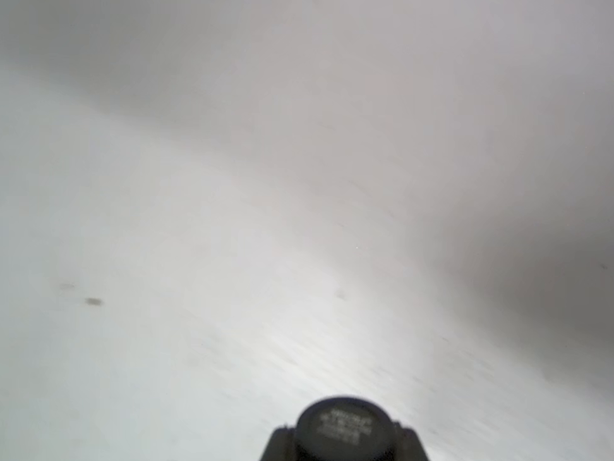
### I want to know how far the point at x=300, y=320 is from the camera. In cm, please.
Looks like 18.4 cm.

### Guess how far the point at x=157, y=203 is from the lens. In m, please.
Roughly 0.216 m from the viewpoint.

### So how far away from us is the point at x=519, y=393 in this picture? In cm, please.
Depth: 14.8 cm.

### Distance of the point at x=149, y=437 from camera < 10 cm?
no

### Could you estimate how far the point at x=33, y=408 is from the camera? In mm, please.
Looks like 257 mm.

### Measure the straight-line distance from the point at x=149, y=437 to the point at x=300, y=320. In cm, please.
Estimated: 10.2 cm.

